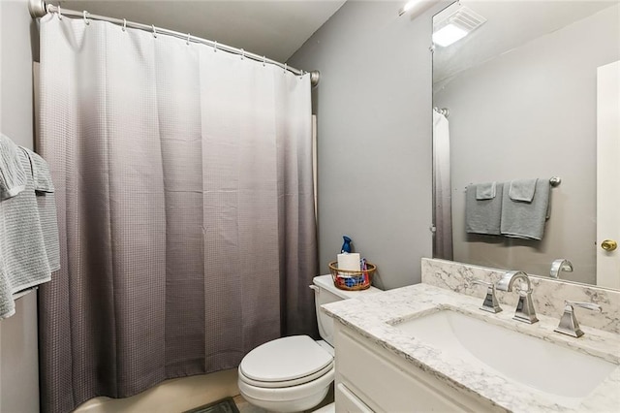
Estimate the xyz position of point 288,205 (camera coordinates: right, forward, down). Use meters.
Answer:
(-0.14, 1.82, -0.01)

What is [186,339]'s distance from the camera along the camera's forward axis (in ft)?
4.98

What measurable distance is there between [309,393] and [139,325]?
0.89m

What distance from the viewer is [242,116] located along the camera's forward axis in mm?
1642

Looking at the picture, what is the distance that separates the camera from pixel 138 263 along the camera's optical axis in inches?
53.7

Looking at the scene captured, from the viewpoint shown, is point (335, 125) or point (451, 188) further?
point (335, 125)

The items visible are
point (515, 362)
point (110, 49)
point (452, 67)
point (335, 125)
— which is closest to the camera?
point (515, 362)

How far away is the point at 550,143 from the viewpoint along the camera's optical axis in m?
0.85

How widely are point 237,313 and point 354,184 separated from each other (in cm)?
101

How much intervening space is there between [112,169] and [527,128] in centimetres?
171

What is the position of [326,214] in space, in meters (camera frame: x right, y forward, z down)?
(0.11, 1.87, 0.06)

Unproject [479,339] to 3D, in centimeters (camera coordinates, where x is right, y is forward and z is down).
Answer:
(52, 84, 41)

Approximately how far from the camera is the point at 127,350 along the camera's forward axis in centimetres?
133

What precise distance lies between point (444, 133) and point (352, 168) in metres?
0.58

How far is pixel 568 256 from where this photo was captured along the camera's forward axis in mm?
822

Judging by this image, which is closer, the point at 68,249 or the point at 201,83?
the point at 68,249

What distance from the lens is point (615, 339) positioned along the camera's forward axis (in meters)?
0.68

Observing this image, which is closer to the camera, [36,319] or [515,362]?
[515,362]

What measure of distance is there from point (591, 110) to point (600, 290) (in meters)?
0.50

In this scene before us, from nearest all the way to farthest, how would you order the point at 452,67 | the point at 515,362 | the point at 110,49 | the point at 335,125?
the point at 515,362 < the point at 452,67 < the point at 110,49 < the point at 335,125

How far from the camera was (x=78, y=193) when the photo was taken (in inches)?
51.9

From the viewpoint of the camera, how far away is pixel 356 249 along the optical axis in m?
1.62

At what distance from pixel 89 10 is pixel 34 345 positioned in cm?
185
